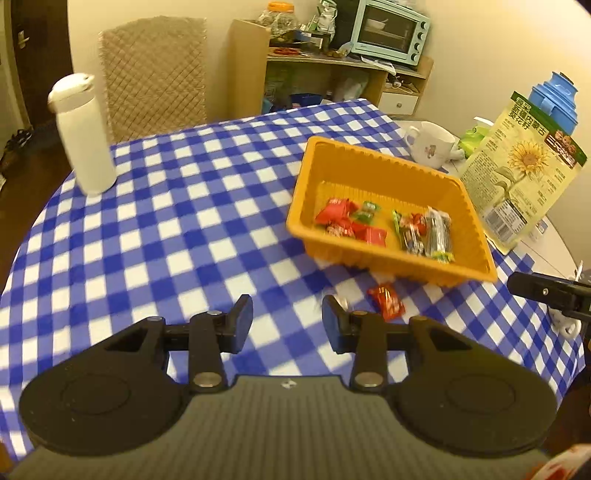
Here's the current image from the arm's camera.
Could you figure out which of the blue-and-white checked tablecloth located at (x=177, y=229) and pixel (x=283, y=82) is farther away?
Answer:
pixel (x=283, y=82)
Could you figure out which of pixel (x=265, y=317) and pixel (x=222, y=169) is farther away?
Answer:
pixel (x=222, y=169)
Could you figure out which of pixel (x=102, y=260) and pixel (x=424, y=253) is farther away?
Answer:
pixel (x=424, y=253)
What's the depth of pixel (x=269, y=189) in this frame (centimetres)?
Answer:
40.8
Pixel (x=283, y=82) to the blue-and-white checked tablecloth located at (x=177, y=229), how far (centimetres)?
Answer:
120.7
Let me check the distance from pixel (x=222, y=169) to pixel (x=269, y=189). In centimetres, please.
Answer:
8.8
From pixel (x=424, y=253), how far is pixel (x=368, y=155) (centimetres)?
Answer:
17.4
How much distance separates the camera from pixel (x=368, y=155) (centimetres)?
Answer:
40.7
